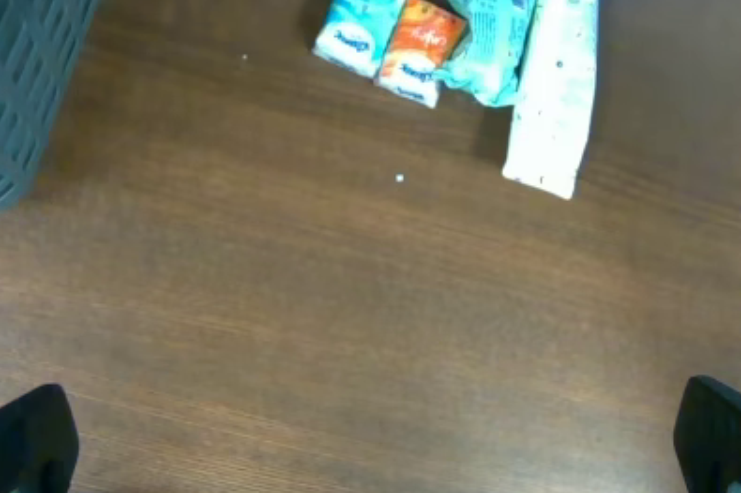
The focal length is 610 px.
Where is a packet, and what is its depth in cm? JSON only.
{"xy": [430, 29], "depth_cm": 46.9}
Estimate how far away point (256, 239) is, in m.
0.441
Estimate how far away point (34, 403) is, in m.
0.085
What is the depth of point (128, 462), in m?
0.392
